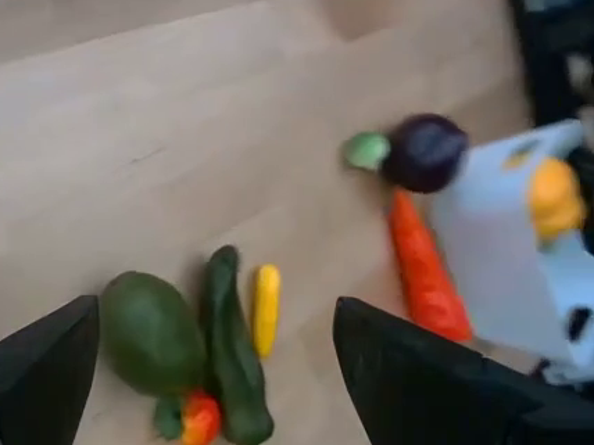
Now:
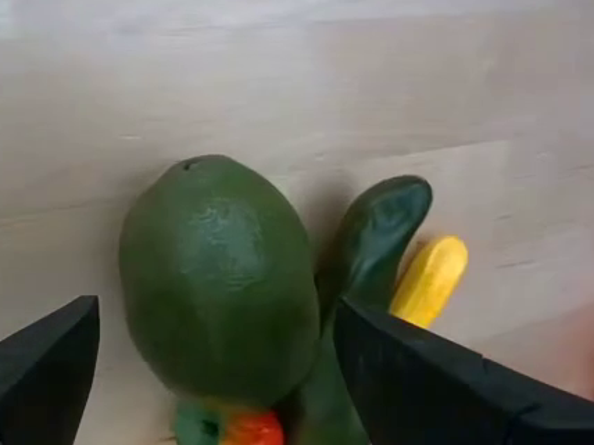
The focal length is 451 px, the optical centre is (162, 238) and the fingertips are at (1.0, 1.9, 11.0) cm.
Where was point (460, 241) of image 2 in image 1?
[272, 265]
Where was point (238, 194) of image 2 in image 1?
[140, 287]
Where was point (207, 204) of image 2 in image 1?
[128, 296]
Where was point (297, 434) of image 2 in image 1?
[224, 398]
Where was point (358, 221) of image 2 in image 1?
[209, 276]
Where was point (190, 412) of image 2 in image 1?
[163, 409]
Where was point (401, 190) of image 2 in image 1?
[222, 255]
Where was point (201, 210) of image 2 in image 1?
[126, 299]
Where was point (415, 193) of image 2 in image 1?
[229, 254]
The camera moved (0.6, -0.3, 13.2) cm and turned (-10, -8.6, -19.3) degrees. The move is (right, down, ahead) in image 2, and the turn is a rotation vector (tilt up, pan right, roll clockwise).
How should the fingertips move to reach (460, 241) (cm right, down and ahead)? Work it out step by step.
Match in image 1: (272, 265)
Lens distortion: small
Without the rotation = (272, 265) rotated by (10, 8.6, 19.3) degrees = (343, 235)
Parallax in x = 343 - 460 = -117 px
Pixels from centre = 343 - 162 = 181 px
Depth = (focal length * move right - pixels from centre * move ahead) / parallax = (451 * 0.6 - 181 * 13.2) / (-117) = (270.6 - 2389.2) / (-117) = -2118.6 / (-117) = 18.1 cm
Right of the camera = (x - centre x) * depth / focal length = (460 - 162) * 18.1 / 451 = 12.0 cm
Down from the camera = (y - centre y) * depth / focal length = (241 - 238) * 18.1 / 451 = 0.1 cm
From the fingertips = (right, down, depth) - fingertips = (12.0, 0.1, 18.1) - (1.0, 1.9, 11.0) = (11.0, -1.8, 7.1) cm
Would closing now pinch that exact spot? no
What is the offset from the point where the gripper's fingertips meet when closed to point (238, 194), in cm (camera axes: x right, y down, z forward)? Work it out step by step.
Match in image 1: (140, 287)
Lens distortion: small, but the point shifts too little to triangulate reliably
Depth: about 11.2 cm
Right of the camera = (x - centre x) * depth / focal length = (238 - 162) * 11.2 / 451 = 1.9 cm
Down from the camera = (y - centre y) * depth / focal length = (194 - 238) * 11.2 / 451 = -1.1 cm
From the fingertips = (right, down, depth) - fingertips = (1.9, -1.1, 11.2) - (1.0, 1.9, 11.0) = (0.9, -3.0, 0.2) cm
Would closing now pinch that exact spot? no
